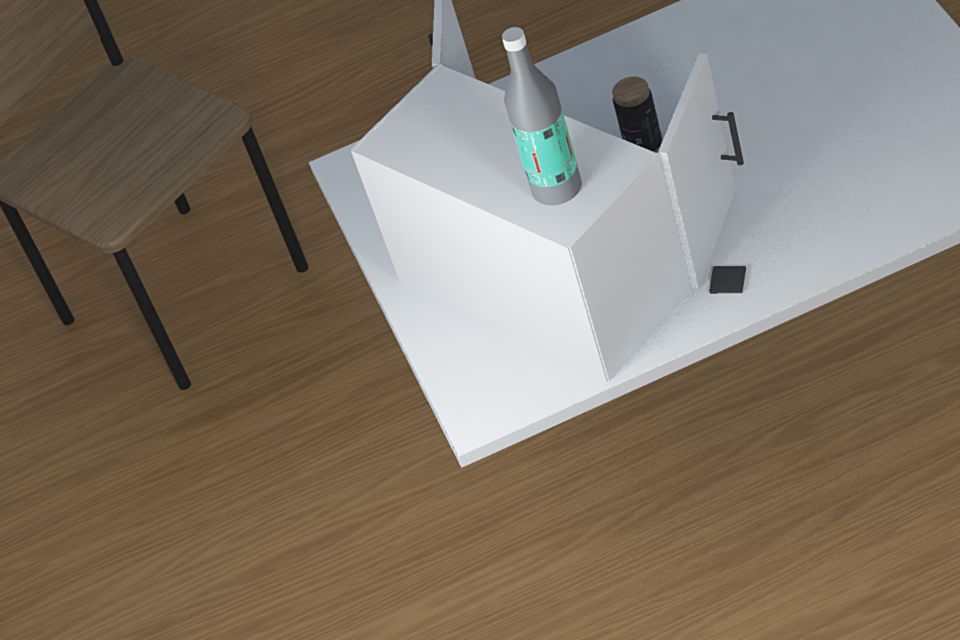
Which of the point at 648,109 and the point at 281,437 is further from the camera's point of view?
the point at 281,437

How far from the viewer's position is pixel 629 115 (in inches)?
152.57

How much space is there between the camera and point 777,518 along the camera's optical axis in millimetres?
4495

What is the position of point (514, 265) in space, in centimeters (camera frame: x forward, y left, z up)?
(357.0, -5.2, 8.1)

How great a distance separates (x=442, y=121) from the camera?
3.663 metres

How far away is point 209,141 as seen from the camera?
4872mm

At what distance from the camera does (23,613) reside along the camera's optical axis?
15.611 feet

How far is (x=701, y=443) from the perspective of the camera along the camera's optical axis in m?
4.655

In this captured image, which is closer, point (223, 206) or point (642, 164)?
point (642, 164)

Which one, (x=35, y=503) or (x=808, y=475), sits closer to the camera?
(x=808, y=475)

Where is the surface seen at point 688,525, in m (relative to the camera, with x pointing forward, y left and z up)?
(4.531, -0.395, -0.389)

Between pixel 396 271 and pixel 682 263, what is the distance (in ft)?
1.588

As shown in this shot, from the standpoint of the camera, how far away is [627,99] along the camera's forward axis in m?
3.858

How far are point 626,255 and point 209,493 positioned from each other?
1586mm

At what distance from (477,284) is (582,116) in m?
0.484

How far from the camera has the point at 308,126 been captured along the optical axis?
553.9 centimetres

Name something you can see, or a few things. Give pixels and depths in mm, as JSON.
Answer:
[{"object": "tile", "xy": [727, 280], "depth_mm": 3712}]

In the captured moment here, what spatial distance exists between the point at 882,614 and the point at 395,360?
3.987 feet
